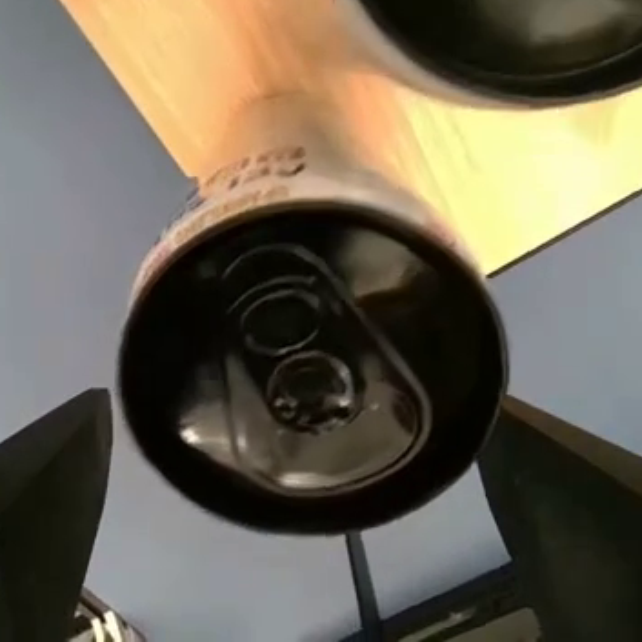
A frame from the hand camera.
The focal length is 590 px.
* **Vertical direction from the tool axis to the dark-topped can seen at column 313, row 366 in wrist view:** up
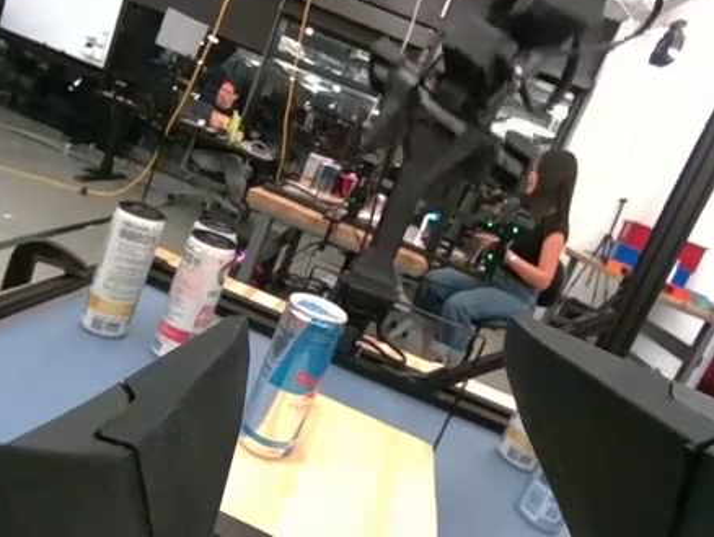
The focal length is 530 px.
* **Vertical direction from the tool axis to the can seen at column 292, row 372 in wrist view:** down
